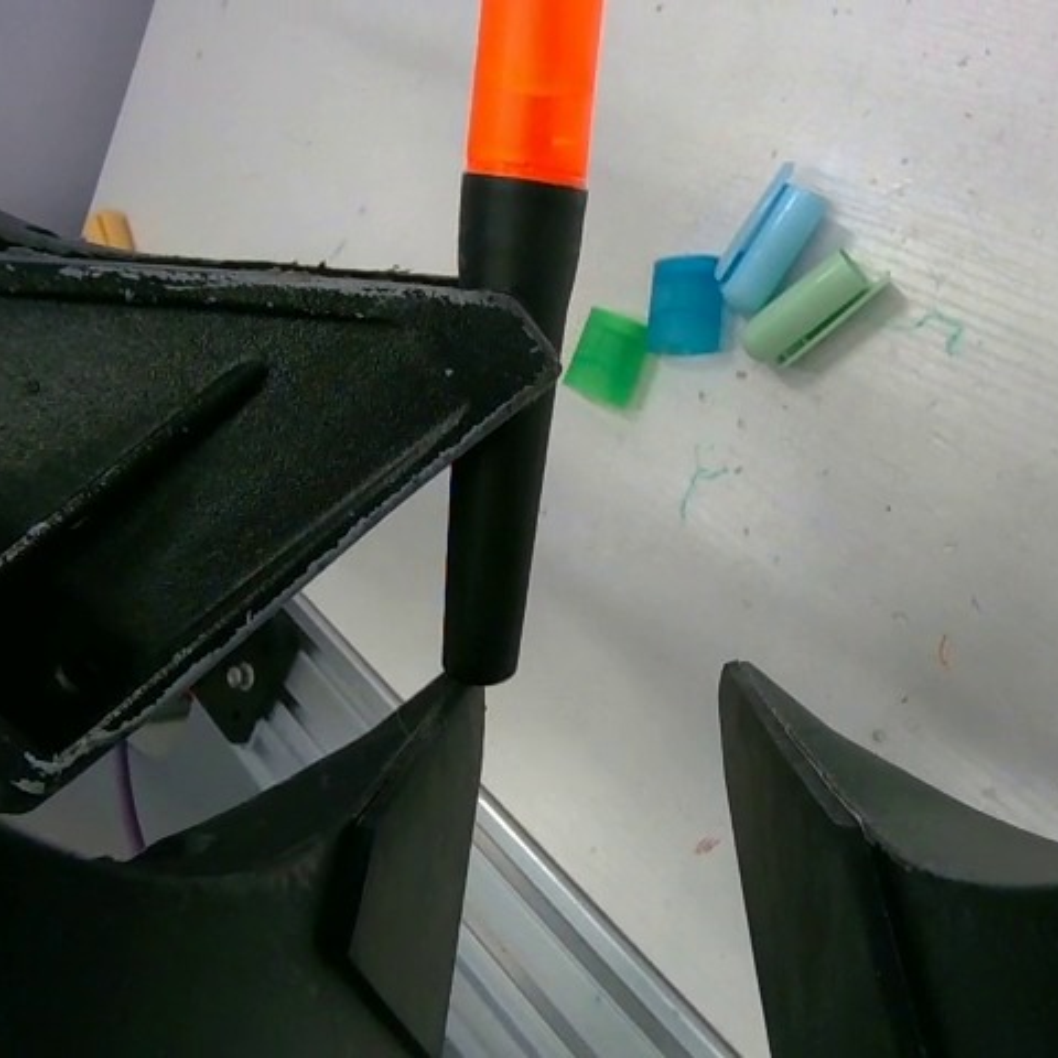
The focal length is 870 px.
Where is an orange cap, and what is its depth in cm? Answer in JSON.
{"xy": [538, 45], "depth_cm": 10.0}
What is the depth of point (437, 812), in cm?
10.7
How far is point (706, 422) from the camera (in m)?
0.296
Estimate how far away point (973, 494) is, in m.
0.246
